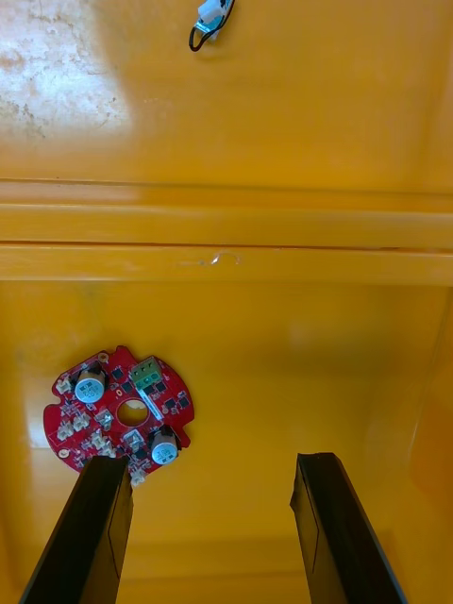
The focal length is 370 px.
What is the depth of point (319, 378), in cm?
24.6
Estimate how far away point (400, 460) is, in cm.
27.5
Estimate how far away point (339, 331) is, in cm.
23.6
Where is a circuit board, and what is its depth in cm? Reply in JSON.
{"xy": [111, 432], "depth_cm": 23.5}
